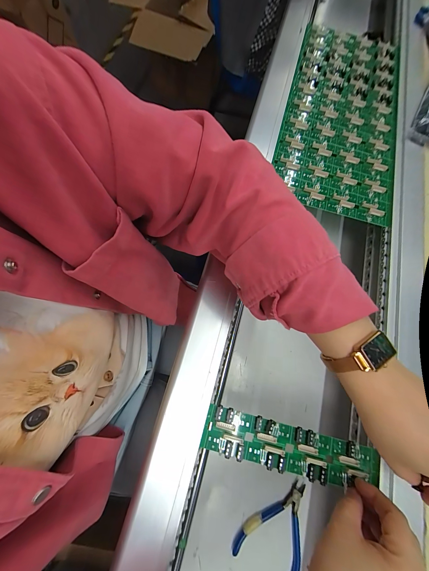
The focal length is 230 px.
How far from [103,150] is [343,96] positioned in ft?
1.509

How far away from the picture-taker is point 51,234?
147 mm

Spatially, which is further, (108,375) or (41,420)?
(108,375)

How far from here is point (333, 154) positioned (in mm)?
357

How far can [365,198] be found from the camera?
33.7 centimetres

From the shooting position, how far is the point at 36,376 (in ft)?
0.600

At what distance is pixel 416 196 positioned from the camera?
1.106ft

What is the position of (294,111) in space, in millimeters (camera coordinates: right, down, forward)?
(131, -286, 380)

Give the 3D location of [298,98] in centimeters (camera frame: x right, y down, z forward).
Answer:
(14.2, -31.4, 38.9)

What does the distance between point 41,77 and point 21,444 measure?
24.7 cm

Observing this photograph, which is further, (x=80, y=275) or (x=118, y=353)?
(x=118, y=353)

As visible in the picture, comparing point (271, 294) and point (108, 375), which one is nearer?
point (271, 294)

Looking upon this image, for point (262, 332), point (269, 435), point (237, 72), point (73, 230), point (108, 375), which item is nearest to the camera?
point (73, 230)

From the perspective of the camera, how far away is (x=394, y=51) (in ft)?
1.424

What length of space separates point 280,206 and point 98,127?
12.7 cm

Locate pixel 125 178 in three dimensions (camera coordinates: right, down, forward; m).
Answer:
(-0.058, -0.070, 0.150)

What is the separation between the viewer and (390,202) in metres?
0.336

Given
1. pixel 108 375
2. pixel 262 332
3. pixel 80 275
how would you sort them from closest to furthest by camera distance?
1. pixel 80 275
2. pixel 108 375
3. pixel 262 332

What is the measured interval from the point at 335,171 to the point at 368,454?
1.197 ft

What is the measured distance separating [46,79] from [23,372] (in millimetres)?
187

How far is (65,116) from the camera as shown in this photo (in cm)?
12.6

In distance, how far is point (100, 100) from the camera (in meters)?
0.134

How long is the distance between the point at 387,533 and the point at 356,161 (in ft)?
1.404
